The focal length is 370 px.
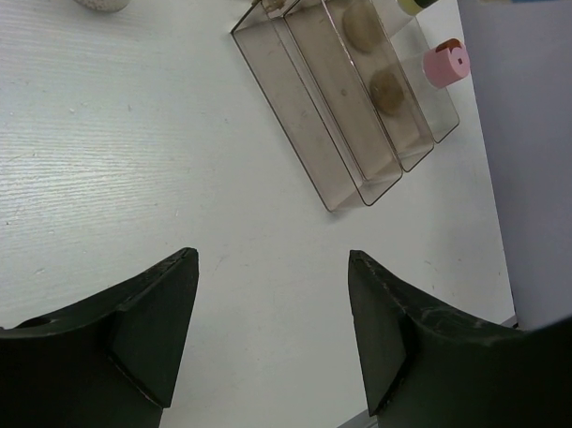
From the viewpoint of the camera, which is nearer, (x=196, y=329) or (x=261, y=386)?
(x=196, y=329)

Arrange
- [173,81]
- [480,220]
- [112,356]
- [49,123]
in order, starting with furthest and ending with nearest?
[480,220] > [173,81] > [49,123] > [112,356]

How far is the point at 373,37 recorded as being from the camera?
1.531ft

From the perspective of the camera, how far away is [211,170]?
349mm

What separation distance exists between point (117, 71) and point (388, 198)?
348 mm

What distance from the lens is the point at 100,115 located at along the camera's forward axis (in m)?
0.298

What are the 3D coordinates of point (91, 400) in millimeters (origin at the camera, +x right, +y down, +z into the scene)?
(-37, 36, 69)

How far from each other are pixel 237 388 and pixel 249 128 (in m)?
0.253

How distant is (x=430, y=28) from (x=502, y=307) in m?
0.492

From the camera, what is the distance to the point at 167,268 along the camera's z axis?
11.6cm

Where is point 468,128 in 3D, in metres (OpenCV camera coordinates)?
(0.319, -0.149, 0.641)

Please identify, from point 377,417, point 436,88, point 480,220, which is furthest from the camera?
point 480,220

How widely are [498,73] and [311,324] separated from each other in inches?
23.97

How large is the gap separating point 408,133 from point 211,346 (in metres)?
0.356

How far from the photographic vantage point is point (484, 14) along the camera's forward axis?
2.283 ft

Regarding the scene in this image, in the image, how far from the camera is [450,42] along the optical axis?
42.1cm

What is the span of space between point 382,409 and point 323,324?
31.4 cm

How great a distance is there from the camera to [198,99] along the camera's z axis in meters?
0.350

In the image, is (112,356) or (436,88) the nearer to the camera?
(112,356)

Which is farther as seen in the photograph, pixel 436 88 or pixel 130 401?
pixel 436 88

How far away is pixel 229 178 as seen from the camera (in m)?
0.359

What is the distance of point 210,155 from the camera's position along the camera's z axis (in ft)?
1.150

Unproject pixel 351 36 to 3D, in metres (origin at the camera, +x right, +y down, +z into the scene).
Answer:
(0.085, -0.230, 0.477)
